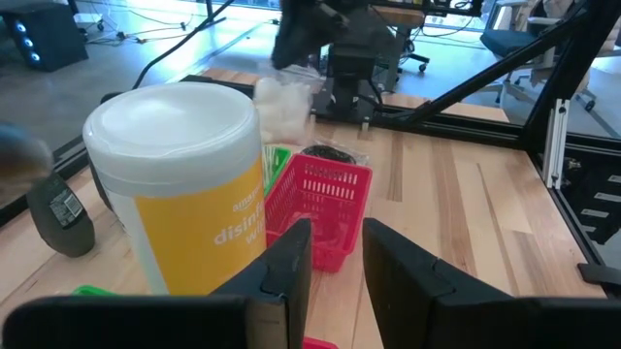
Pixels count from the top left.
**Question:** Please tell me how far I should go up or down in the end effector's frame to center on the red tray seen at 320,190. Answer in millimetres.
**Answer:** down by 122 mm

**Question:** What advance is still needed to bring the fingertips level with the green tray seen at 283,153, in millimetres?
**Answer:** 343 mm

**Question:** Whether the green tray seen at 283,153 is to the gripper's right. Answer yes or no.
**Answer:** no

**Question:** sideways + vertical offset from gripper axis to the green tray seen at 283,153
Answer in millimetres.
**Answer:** left by 53 mm, then down by 68 mm

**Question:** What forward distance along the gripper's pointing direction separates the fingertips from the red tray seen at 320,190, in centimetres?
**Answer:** 33.5 cm

